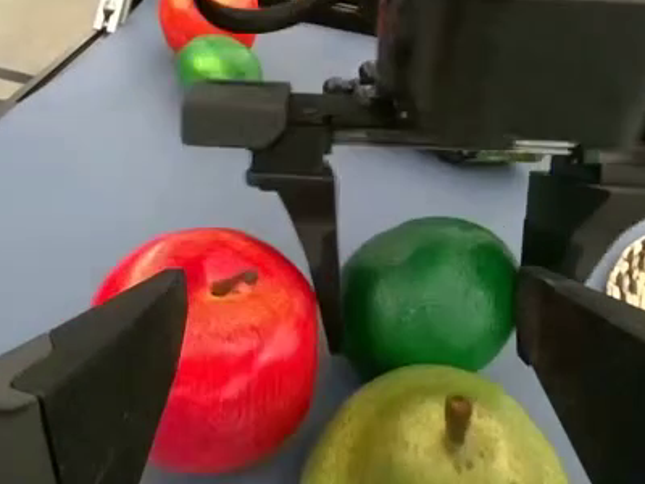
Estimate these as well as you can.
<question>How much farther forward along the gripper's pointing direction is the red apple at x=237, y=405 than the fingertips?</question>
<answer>Roughly 1.0 in</answer>
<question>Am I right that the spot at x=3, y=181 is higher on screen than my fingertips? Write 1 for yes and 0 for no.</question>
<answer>1</answer>
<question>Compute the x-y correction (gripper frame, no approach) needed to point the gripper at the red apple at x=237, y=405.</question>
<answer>Left by 1.1 in / down by 2.1 in</answer>
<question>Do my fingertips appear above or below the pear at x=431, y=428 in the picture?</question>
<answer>Above</answer>
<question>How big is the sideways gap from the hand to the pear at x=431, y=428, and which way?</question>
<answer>Right by 0.8 in</answer>
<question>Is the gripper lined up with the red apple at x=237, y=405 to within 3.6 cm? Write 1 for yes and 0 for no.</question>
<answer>0</answer>
